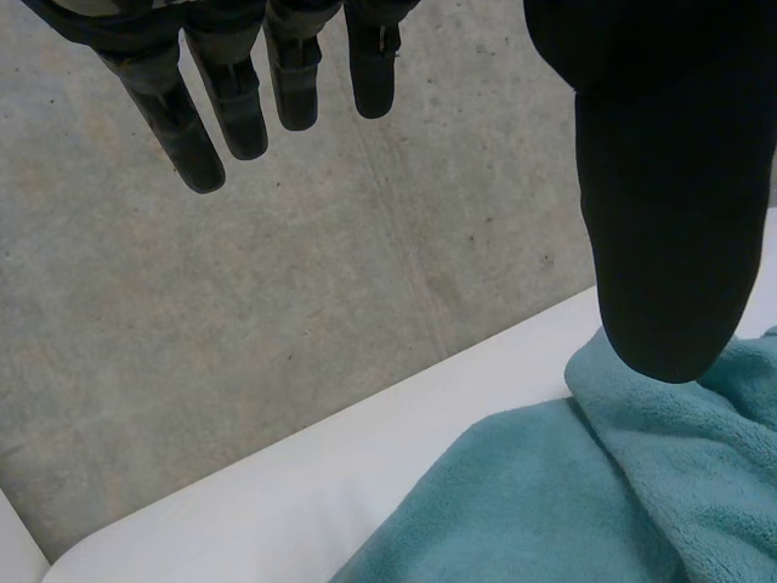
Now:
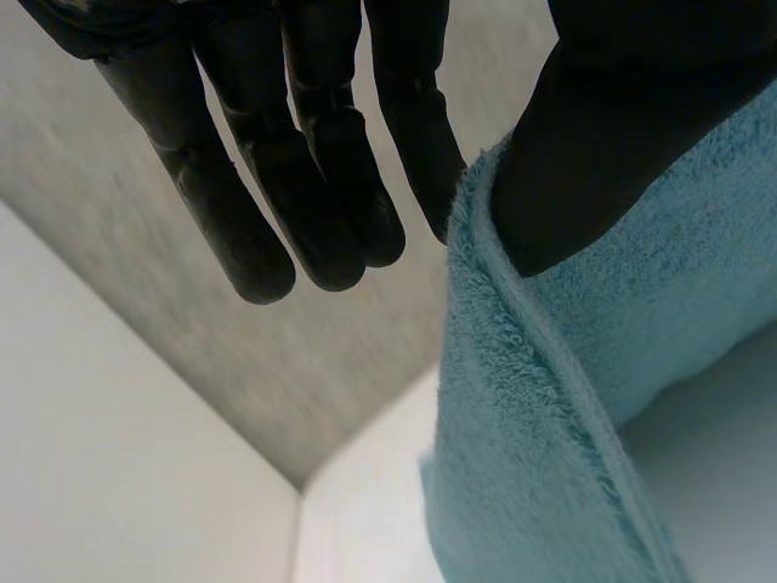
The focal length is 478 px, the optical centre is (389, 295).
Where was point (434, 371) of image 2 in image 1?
[253, 458]
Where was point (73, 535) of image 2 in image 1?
out of view
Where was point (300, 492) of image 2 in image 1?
[48, 563]
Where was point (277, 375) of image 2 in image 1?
[73, 419]
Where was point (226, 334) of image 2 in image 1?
[26, 358]
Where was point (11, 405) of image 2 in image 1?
out of view
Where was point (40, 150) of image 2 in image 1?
out of view
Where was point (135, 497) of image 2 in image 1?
out of view
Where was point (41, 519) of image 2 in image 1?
out of view
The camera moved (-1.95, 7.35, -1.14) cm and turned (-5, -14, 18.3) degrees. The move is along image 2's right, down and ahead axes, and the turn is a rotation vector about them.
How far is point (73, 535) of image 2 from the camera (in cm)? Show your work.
Match in image 1: out of view, so can't triangulate
Estimated depth ≈ 36.5 cm
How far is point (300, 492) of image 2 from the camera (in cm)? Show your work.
Match in image 1: (48, 563)
Lens distortion: small
Corrected for the turn = (48, 563) rotated by (5, 14, -18.3) degrees = (286, 548)
Parallax in y = 548 − 492 = 56 px
Pixels from centre = 548 − 295 = 253 px
Depth = (focal length × move down − pixels from centre × move ahead) ÷ parallax = (478 × 7.35 − 253 × (-1.14)) ÷ 56 = (3513.3 − (-288.42)) ÷ 56 = 3801.72 ÷ 56 = 67.9 cm
